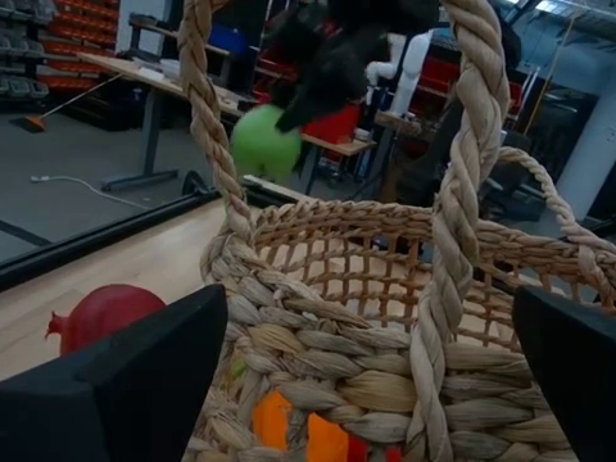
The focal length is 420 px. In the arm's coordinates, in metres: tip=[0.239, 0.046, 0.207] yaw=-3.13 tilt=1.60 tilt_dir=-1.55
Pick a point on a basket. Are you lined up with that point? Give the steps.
Basket: pixel (371, 331)
Where the gripper would land if it went straight down: (337, 410)
Offset right in the image: about 0.004 m
Offset up in the image: about 0.014 m
Image right, in the arm's axes = (cos(yaw), sin(yaw)) = (cos(-3.13), sin(-3.13)) = (-1.000, -0.012)
Image up, in the arm's axes = (-sin(yaw), cos(yaw)) = (0.012, -1.000)
Move = offset right * image right + offset up * image up = 0.004 * (-1.000, -0.012) + 0.014 * (0.012, -1.000) = (-0.004, -0.014) m
New position = tip + move = (0.239, 0.046) + (-0.004, -0.014) = (0.235, 0.032) m
Distance to move = sqrt((-0.004)^2 + (-0.014)^2) = 0.015 m
Lined up (within 0.02 m)? 0.015 < 0.02, so yes
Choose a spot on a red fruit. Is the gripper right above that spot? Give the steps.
Red fruit: pixel (118, 303)
Where the gripper would land if it went straight down: (337, 410)
Offset right in the image: about -0.144 m
Offset up in the image: about 0.190 m
Image right, in the arm's axes = (cos(yaw), sin(yaw)) = (cos(-3.13), sin(-3.13)) = (-1.000, -0.012)
Image up, in the arm's axes = (-sin(yaw), cos(yaw)) = (0.012, -1.000)
Move = offset right * image right + offset up * image up = -0.144 * (-1.000, -0.012) + 0.190 * (0.012, -1.000) = (0.146, -0.188) m
New position = tip + move = (0.239, 0.046) + (0.146, -0.188) = (0.385, -0.142) m
Distance to move = sqrt(0.146^2 + (-0.188)^2) = 0.238 m
Lined up (within 0.02 m)? 0.238 >= 0.02, so no
